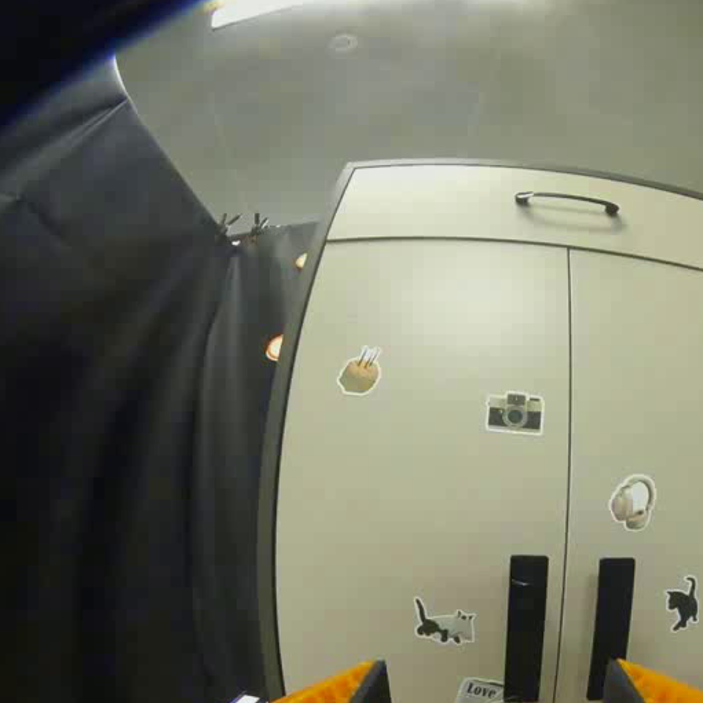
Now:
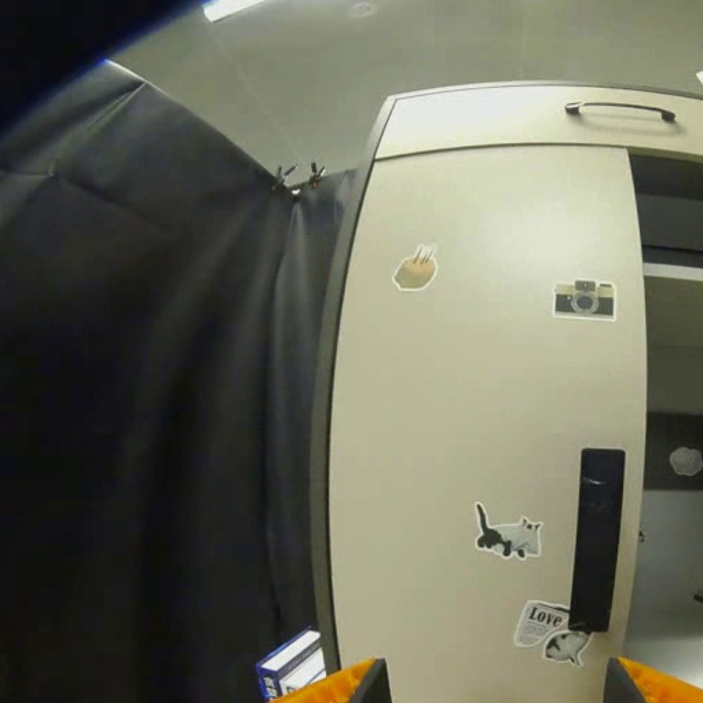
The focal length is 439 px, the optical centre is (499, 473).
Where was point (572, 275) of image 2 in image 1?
[506, 388]
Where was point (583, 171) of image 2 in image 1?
[526, 273]
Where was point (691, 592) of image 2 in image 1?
hidden
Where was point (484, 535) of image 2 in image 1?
[423, 625]
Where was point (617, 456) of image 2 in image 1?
[541, 561]
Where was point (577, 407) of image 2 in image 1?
[505, 515]
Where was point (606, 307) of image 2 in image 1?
[533, 421]
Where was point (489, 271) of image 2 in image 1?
[430, 378]
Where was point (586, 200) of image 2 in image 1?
[526, 306]
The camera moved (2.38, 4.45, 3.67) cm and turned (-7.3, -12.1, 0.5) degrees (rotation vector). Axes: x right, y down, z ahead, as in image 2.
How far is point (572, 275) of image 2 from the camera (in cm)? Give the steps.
Match in image 1: (506, 388)
Lens distortion: too large to triangulate
Depth by eye ≈ 30.2 cm
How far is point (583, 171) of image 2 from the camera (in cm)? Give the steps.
Match in image 1: (526, 273)
Lens distortion: too large to triangulate
Depth by eye ≈ 29.4 cm
